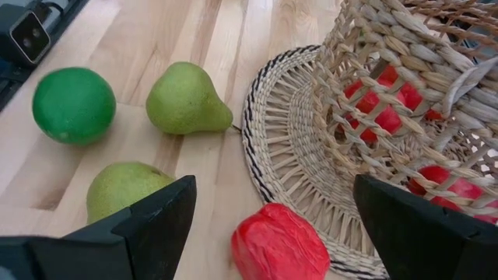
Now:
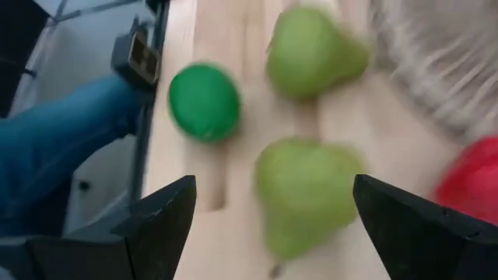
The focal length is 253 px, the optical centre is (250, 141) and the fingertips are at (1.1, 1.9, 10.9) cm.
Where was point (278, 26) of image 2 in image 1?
[168, 69]
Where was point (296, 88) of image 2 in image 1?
[163, 123]
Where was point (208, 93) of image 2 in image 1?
[82, 98]
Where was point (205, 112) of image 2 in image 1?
[71, 114]
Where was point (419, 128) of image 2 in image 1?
[248, 187]
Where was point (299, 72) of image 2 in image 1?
[169, 112]
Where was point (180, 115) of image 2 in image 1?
[39, 108]
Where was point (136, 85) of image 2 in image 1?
[9, 57]
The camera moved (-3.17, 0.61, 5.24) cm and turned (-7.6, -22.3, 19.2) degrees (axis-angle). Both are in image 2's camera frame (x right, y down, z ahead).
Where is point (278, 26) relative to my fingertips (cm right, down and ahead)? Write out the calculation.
In image 1: (168, 69)
Lens distortion: small
With the camera's turn undone = (168, 69) rotated by (7.6, 22.3, -19.2) degrees = (242, 52)
Disparity in x = 242 − 278 = -36 px
Pixels from centre = 242 − 250 = -8 px
Depth = (focal length × move right − pixels from centre × move ahead) ÷ disparity = (253 × (-3.17) − (-8) × 5.24) ÷ (-36) = (-802.01 − (-41.92)) ÷ (-36) = -760.09 ÷ (-36) = 21.1 cm
Right of the camera = (x − centre x) × depth ÷ focal length = (278 − 250) × 21.1 ÷ 253 = 2.3 cm
Down from the camera = (y − centre y) × depth ÷ focal length = (26 − 141) × 21.1 ÷ 253 = -9.6 cm
From the fingertips = (right, down, depth) − fingertips = (2.3, -9.6, 21.1) − (1.1, 1.9, 10.9) = (1.2, -11.5, 10.2) cm
Between the fingers? no
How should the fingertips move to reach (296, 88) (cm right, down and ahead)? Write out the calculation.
In image 1: (163, 123)
Lens distortion: small
With the camera's turn undone = (163, 123) rotated by (7.6, 22.3, -19.2) degrees = (256, 103)
Disparity in x = 256 − 296 = -40 px
Pixels from centre = 256 − 250 = 6 px
Depth = (focal length × move right − pixels from centre × move ahead) ÷ disparity = (253 × (-3.17) − 6 × 5.24) ÷ (-40) = (-802.01 − 31.44) ÷ (-40) = -833.45 ÷ (-40) = 20.8 cm
Right of the camera = (x − centre x) × depth ÷ focal length = (296 − 250) × 20.8 ÷ 253 = 3.8 cm
Down from the camera = (y − centre y) × depth ÷ focal length = (88 − 141) × 20.8 ÷ 253 = -4.4 cm
From the fingertips = (right, down, depth) − fingertips = (3.8, -4.4, 20.8) − (1.1, 1.9, 10.9) = (2.7, -6.3, 9.9) cm
Between the fingers? no
